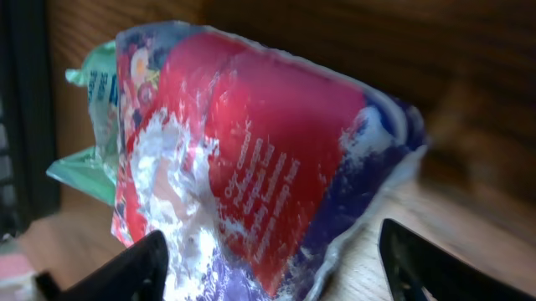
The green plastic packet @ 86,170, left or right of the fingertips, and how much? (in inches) left 5 in
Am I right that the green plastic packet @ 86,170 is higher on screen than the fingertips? yes
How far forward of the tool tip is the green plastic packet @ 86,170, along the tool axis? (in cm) about 9 cm
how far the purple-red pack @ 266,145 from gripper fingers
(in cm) about 4 cm
